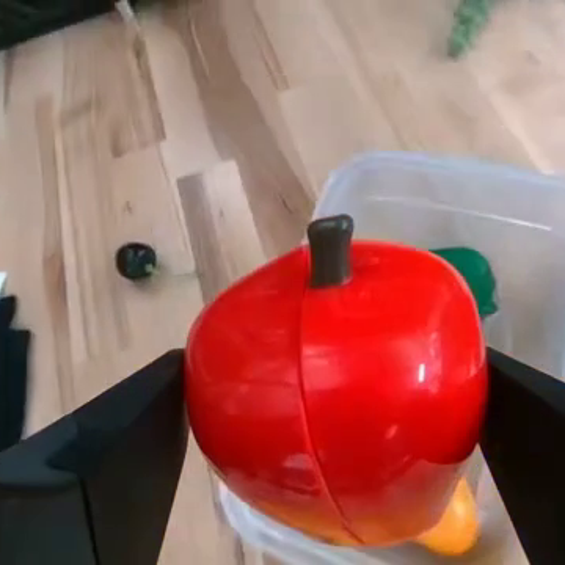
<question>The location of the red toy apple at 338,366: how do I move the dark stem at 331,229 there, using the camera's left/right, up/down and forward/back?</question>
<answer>right by 0.0 in, down by 0.9 in, back by 0.2 in</answer>
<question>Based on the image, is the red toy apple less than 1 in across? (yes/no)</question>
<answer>no</answer>
